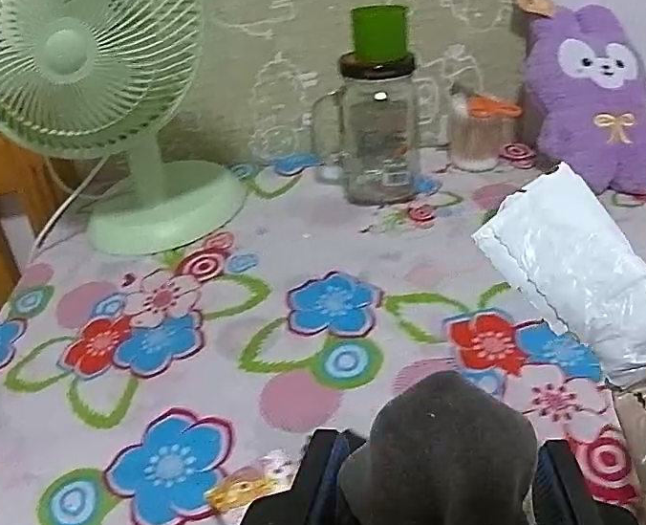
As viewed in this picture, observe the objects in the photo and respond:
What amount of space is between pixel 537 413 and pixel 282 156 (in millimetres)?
461

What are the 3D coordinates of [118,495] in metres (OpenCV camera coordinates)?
(-0.128, 0.135, 0.319)

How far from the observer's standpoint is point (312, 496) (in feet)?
0.298

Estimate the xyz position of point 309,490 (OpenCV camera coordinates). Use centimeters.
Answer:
(-0.3, 3.7, 9.3)

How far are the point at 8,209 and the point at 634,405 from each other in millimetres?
788

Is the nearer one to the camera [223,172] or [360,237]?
[360,237]

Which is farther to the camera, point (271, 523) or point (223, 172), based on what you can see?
point (223, 172)

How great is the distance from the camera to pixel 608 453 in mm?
298

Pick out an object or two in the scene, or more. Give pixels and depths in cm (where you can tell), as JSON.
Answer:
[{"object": "purple plush toy", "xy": [598, 98], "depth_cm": 52.6}, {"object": "small colourful packet", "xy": [239, 489]}, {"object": "green fan", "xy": [86, 69], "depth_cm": 40.9}, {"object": "glass jar", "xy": [378, 126]}, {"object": "flowered table", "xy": [203, 354], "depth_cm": 41.9}]

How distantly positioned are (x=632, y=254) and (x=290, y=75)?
0.578 metres

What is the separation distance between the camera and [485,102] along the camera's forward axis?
0.570 metres

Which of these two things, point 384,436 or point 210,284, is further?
point 210,284

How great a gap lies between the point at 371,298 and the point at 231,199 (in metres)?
0.213

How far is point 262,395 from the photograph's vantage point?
14.84 inches

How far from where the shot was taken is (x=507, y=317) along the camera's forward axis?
0.412 meters

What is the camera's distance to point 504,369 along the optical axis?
0.368 metres

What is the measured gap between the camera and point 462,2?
0.595 meters

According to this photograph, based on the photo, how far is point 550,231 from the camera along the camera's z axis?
0.422 ft
